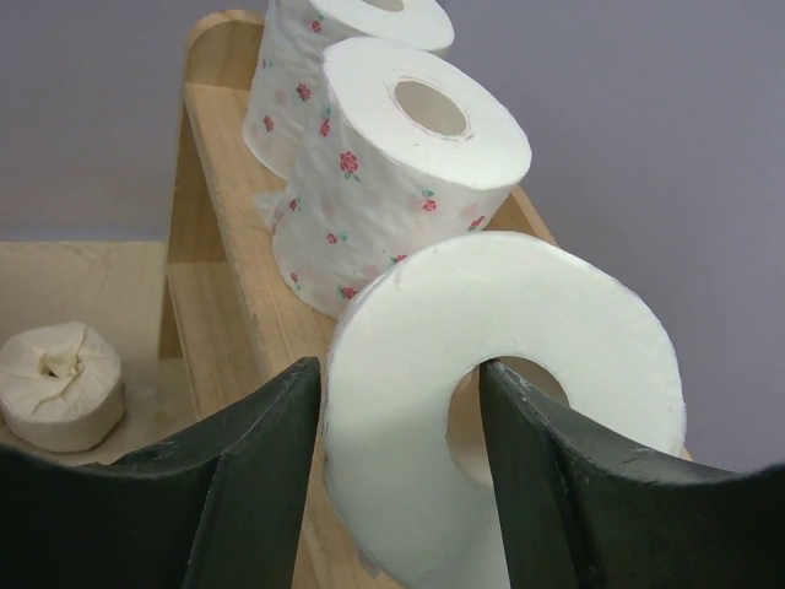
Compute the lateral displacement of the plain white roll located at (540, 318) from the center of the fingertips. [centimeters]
Right by 3.9 cm.
